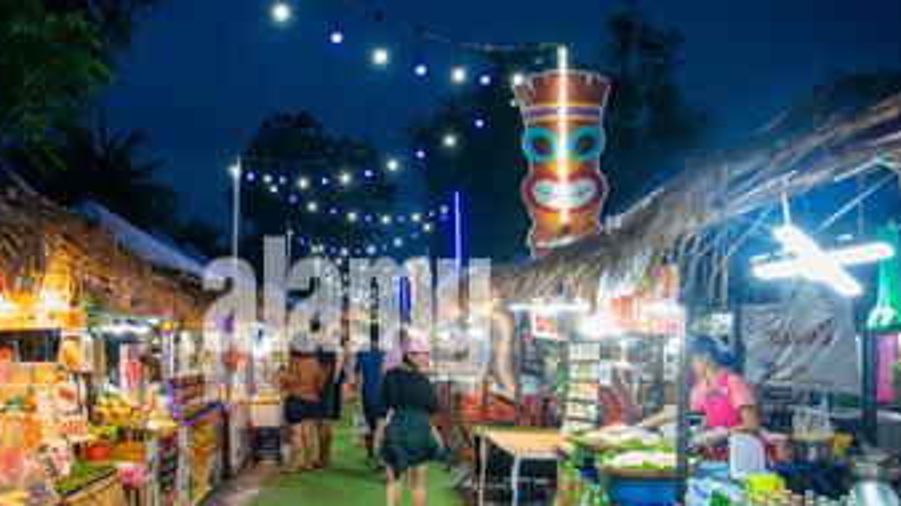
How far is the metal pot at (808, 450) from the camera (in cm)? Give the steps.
Endpoints: (791, 450), (830, 451)
Actual size ≈ 35.4 cm
Size in the image = √((830 − 791)² + (451 − 450)²) = 39 px
Focal length ≈ 810 px
Distance from the camera = focal length × actual size / size in the image = 810 × 35.4 / 39 = 735.2 cm
